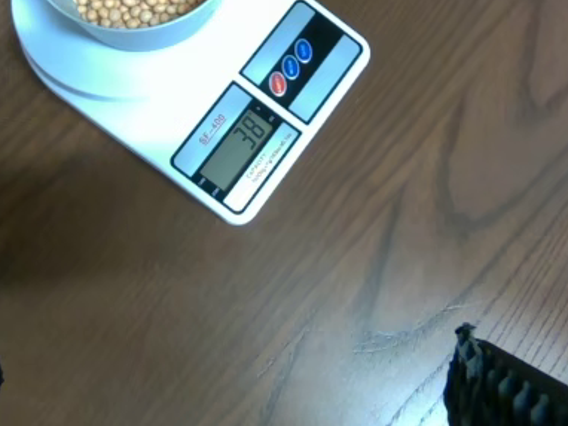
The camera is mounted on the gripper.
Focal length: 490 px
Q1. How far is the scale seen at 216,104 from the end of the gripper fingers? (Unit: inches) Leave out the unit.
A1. 8.9

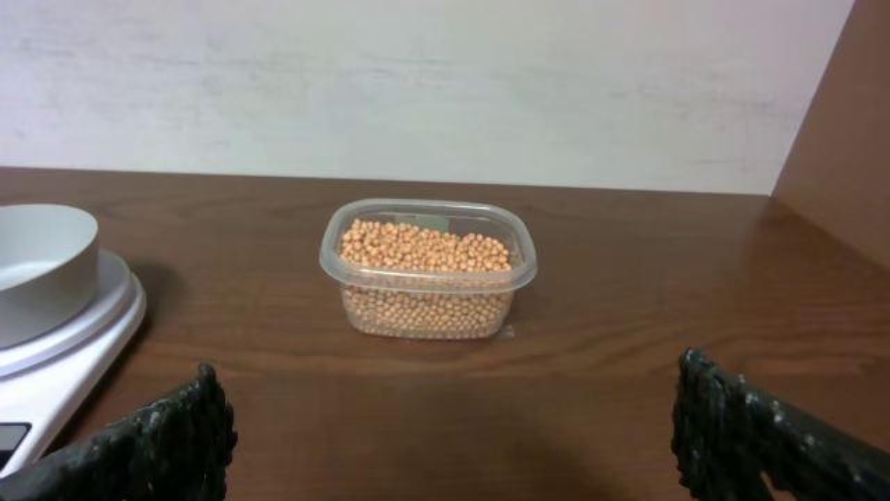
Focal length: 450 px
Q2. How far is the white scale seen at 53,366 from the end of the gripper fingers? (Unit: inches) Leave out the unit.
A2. 11.8

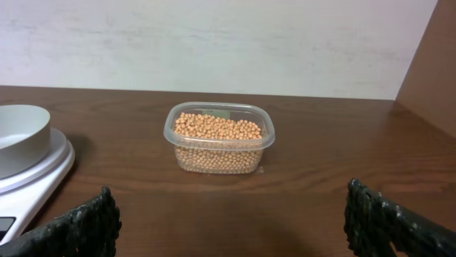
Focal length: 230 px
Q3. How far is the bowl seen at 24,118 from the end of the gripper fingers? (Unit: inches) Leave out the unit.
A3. 14.4

